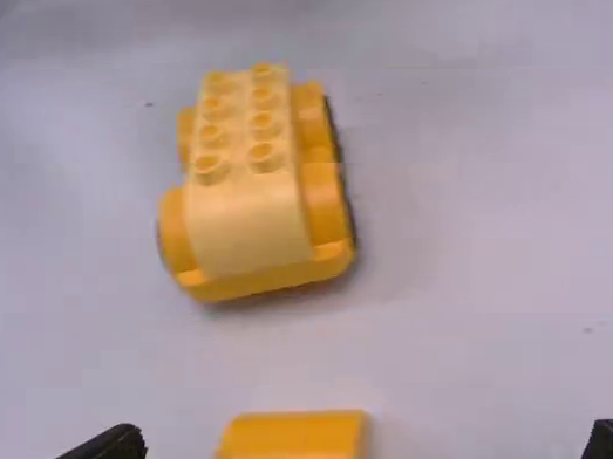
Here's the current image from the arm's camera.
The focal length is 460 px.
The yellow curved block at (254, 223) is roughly 0.054m across.
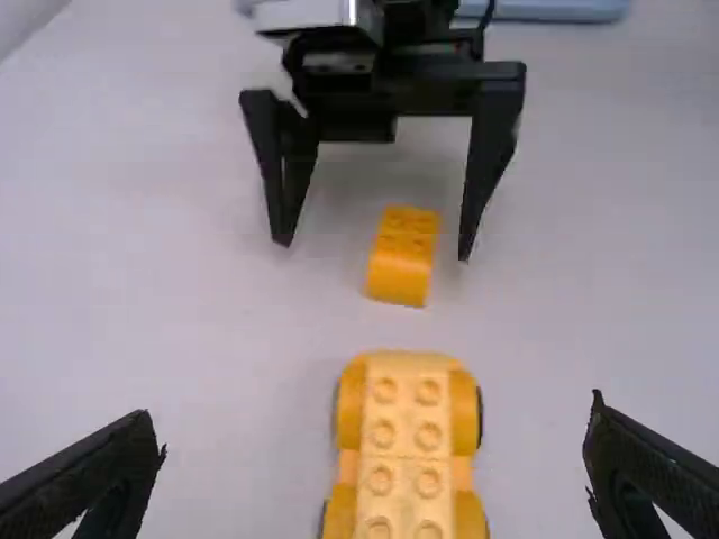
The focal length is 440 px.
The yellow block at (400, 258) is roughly 0.031m across.
